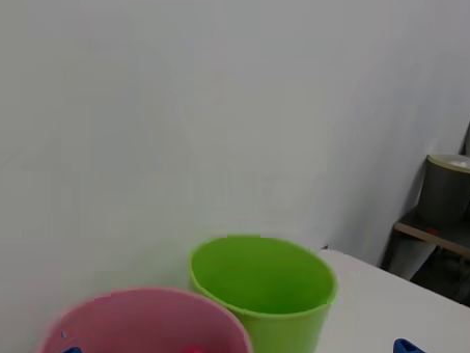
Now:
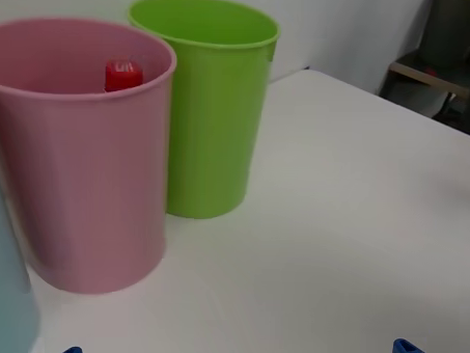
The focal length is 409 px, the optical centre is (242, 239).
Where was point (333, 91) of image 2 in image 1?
[354, 274]
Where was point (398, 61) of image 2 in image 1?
[401, 221]
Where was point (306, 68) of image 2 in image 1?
[325, 247]
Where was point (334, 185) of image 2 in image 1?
out of view
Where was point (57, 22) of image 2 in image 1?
[121, 295]
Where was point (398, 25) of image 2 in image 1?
[399, 194]
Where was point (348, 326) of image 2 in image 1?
out of view
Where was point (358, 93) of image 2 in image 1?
[378, 275]
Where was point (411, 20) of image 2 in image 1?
[409, 187]
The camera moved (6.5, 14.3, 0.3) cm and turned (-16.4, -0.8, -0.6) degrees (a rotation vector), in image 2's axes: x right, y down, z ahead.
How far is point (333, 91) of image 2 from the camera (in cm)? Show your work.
Match in image 1: (354, 274)
Lens distortion: small
Without the rotation = (354, 274) rotated by (16.4, 0.8, 0.6) degrees = (362, 157)
Shift in y = 157 − 91 = 66 px
Pixels from centre = 157 − 239 = -82 px
Depth = (focal length × move down − pixels from centre × move ahead) ÷ shift = (409 × 14.3 − (-82) × 0.3) ÷ 66 = (5848.7 − (-24.6)) ÷ 66 = 5873.3 ÷ 66 = 89.0 cm
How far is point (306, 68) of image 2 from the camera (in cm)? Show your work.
Match in image 1: (325, 247)
Lens distortion: small
Without the rotation = (325, 247) rotated by (16.4, 0.8, 0.6) degrees = (335, 128)
Shift in y = 128 − 68 = 60 px
Pixels from centre = 128 − 239 = -111 px
Depth = (focal length × move down − pixels from centre × move ahead) ÷ shift = (409 × 14.3 − (-111) × 0.3) ÷ 60 = (5848.7 − (-33.3)) ÷ 60 = 5882 ÷ 60 = 98.0 cm
